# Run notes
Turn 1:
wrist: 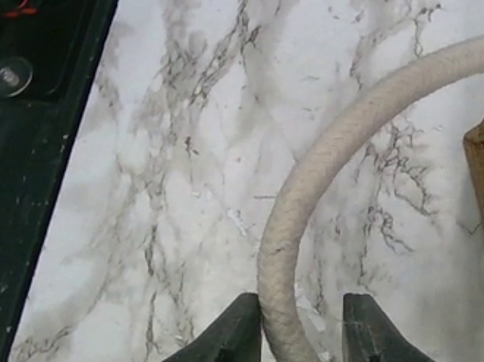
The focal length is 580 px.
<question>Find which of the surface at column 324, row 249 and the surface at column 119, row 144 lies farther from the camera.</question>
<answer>surface at column 119, row 144</answer>
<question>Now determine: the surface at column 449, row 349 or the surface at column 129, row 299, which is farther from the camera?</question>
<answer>surface at column 129, row 299</answer>
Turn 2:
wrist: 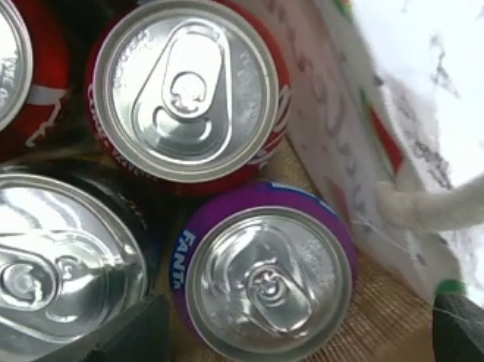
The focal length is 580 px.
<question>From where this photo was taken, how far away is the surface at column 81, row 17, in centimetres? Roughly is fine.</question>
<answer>19</answer>
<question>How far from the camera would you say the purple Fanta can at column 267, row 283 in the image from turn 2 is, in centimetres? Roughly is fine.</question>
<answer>19</answer>
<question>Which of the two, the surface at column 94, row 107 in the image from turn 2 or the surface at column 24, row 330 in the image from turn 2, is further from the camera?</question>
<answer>surface at column 94, row 107 in the image from turn 2</answer>
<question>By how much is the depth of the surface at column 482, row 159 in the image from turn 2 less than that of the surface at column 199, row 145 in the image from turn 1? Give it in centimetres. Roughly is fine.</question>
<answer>6</answer>
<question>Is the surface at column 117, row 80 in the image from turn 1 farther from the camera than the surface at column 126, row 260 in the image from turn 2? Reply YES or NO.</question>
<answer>YES</answer>
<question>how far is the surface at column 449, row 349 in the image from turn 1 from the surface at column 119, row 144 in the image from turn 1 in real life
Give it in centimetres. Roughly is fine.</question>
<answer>23</answer>
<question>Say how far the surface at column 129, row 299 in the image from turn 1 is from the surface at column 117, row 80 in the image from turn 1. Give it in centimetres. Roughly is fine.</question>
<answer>15</answer>
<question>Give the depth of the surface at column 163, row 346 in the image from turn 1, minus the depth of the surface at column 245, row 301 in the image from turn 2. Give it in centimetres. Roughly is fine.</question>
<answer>14</answer>
